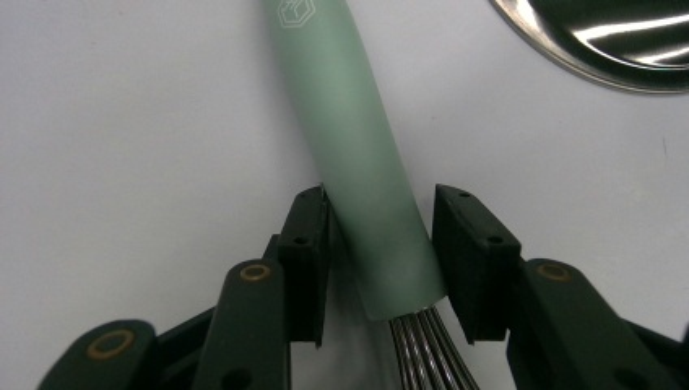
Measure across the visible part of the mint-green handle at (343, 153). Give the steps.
True size ≈ 1.9 cm
Endpoints: (317, 163), (392, 137)
Size in pixels = √((392 − 317)² + (163 − 137)²) = 79 px
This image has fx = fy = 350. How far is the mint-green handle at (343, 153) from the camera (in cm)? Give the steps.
Distance from the camera = focal length × true size / size in pixels = 350 × 1.9 / 79 = 8.4 cm
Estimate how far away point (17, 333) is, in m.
0.100
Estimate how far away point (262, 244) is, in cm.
11.0
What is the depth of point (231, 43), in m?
0.115
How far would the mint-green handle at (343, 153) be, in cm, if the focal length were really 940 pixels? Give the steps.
Distance from the camera = focal length × true size / size in pixels = 940 × 1.9 / 79 = 22.6 cm
